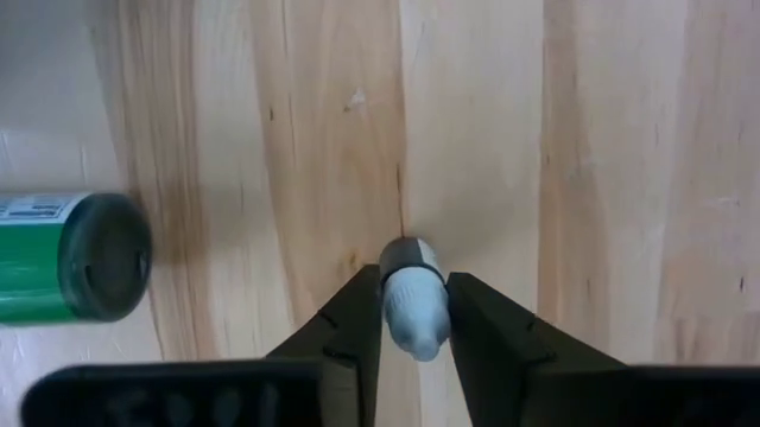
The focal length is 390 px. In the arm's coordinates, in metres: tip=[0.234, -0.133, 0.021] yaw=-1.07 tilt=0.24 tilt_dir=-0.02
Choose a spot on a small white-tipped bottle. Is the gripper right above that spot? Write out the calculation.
Small white-tipped bottle: at (416, 297)
Going straight down, the gripper lands at: (418, 283)
Offset right in the image ≈ -0.004 m
Offset up in the image ≈ 0.002 m
Image right, in the arm's axes = (cos(yaw), sin(yaw)) = (cos(-1.07), sin(-1.07)) = (0.480, -0.877)
Image up, in the arm's axes = (-sin(yaw), cos(yaw)) = (0.877, 0.480)
Move = offset right × image right + offset up × image up = -0.004 × (0.480, -0.877) + 0.002 × (0.877, 0.480) = (0.000, 0.004) m
Goal = tip + move = (0.234, -0.133) + (0.000, 0.004) = (0.234, -0.129) m
Length of the move = √(0.000² + 0.004²) = 0.004 m
Lined up (within 0.02 m)? 0.004 < 0.02, so yes
